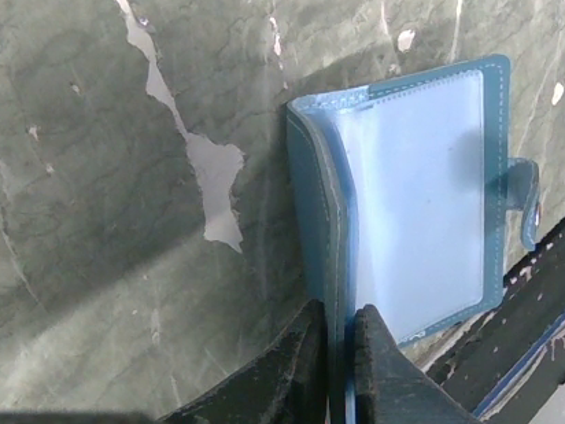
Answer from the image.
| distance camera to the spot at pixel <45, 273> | 0.15 metres |
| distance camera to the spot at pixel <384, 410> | 0.08 metres |
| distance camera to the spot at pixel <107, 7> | 0.14 metres |
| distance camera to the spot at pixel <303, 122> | 0.17 metres |
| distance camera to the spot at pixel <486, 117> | 0.21 metres |
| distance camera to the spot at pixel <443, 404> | 0.08 metres |
